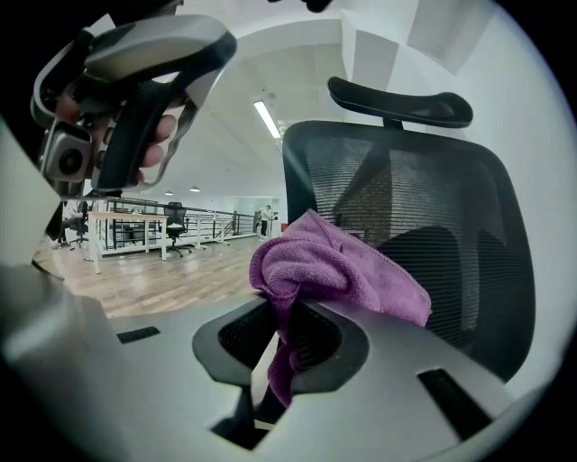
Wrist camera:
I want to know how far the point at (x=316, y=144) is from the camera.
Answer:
Roughly 221 millimetres from the viewpoint.
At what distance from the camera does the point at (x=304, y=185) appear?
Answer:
The depth is 191 millimetres.
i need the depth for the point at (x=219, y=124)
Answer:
Roughly 2913 millimetres from the viewpoint.
